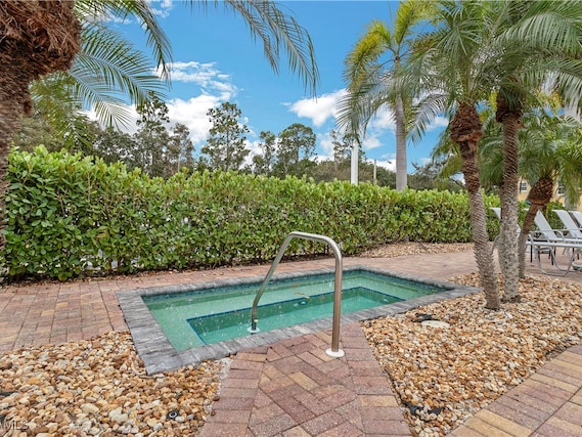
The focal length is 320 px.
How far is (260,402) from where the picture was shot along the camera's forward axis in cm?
208

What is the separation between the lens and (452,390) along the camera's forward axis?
235 cm

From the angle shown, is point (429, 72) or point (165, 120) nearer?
point (429, 72)

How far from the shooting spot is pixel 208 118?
115 feet

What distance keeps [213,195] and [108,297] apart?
2.81 meters

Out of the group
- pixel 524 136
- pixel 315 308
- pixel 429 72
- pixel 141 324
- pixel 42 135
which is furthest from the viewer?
pixel 42 135

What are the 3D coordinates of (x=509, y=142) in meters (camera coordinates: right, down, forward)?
(3.02, -1.05, 4.50)

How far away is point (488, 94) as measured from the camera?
14.3 ft

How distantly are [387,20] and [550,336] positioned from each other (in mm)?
13015

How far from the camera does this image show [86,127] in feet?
18.0

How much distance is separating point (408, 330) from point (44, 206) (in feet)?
17.3

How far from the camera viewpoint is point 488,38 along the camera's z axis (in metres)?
3.77

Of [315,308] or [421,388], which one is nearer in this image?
[421,388]

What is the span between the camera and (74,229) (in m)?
4.95

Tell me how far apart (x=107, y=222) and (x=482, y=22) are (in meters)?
5.94

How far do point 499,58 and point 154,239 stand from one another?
5772 mm

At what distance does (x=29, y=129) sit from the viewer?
18.4 meters

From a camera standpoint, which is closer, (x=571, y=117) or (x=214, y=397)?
(x=214, y=397)

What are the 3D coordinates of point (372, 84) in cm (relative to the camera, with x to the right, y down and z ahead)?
(119, -195, 471)

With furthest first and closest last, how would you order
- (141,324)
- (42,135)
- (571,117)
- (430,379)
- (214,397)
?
(42,135), (571,117), (141,324), (430,379), (214,397)

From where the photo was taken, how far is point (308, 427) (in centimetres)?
187

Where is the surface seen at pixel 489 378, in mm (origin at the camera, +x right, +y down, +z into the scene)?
(1533, 1234, 2521)

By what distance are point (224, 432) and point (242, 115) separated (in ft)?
121
